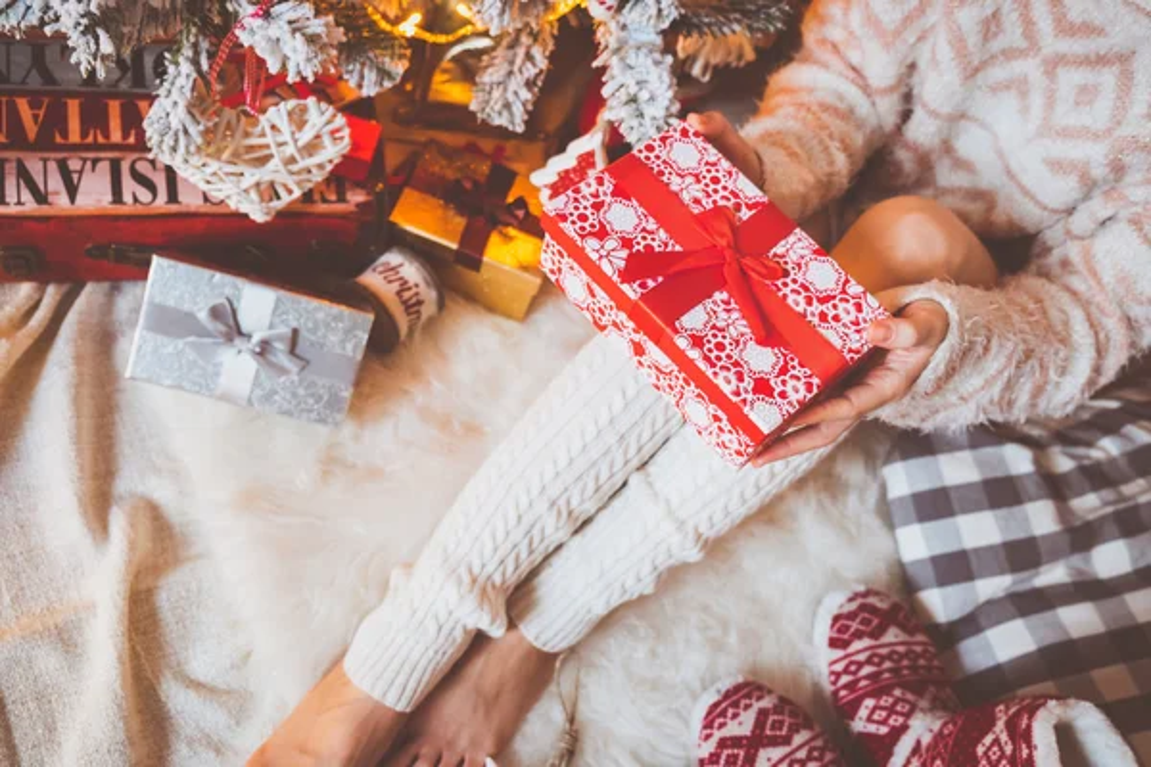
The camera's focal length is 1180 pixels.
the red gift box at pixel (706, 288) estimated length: 0.206 m.
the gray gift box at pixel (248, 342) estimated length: 0.184 m.
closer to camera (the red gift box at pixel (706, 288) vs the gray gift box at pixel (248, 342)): The red gift box.
